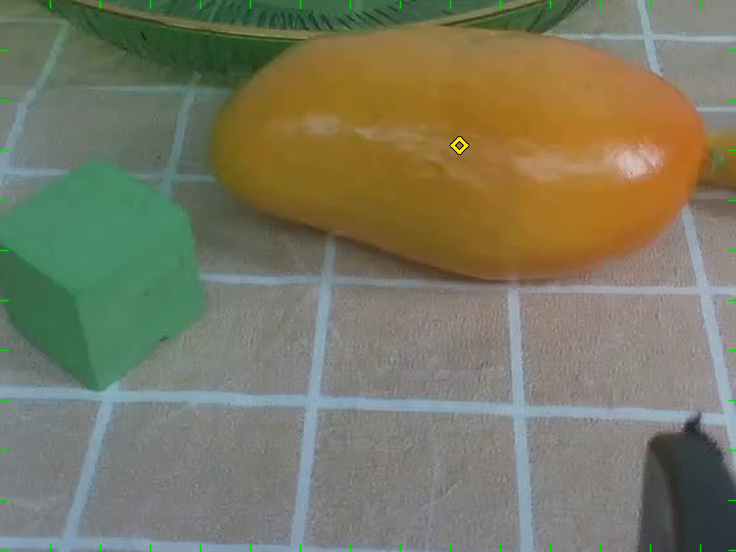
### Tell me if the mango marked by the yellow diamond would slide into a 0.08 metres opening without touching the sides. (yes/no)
yes

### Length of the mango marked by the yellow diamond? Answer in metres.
0.118

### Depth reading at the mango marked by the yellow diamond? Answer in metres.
0.269

